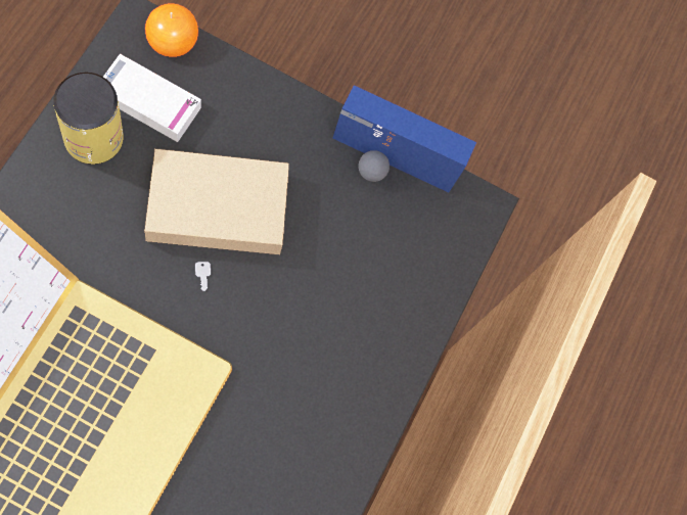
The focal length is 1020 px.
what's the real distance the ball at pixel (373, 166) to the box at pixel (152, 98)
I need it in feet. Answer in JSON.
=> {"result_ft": 1.0}
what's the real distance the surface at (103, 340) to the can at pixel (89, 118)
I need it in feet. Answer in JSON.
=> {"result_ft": 0.9}
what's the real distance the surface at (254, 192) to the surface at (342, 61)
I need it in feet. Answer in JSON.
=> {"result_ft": 3.4}
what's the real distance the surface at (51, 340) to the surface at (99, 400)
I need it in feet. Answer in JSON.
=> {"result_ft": 0.3}
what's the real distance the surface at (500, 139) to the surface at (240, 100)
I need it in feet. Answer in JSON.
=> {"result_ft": 3.3}
